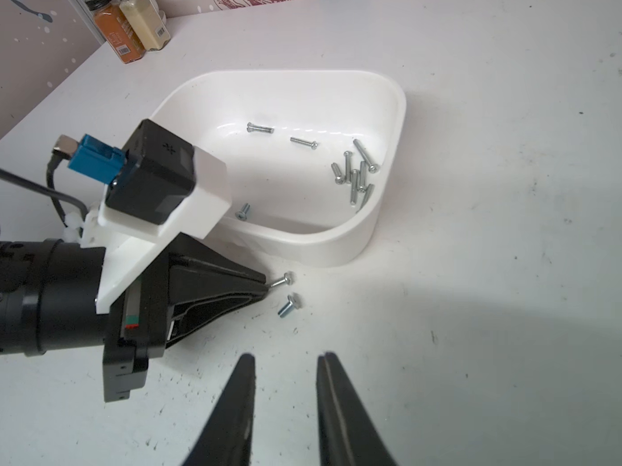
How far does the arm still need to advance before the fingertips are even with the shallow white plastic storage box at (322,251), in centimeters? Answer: Roughly 10.4 cm ahead of the tips.
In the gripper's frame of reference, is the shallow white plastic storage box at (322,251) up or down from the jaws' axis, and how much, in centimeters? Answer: You'd move 3.3 cm down.
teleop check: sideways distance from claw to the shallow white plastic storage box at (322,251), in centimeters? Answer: My estimate is 2.6 cm to the right.
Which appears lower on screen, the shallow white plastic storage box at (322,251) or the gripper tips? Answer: In the image, the gripper tips appear lower than the shallow white plastic storage box at (322,251).
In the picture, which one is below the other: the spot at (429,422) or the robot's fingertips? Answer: The spot at (429,422) appears below the robot's fingertips in the picture.
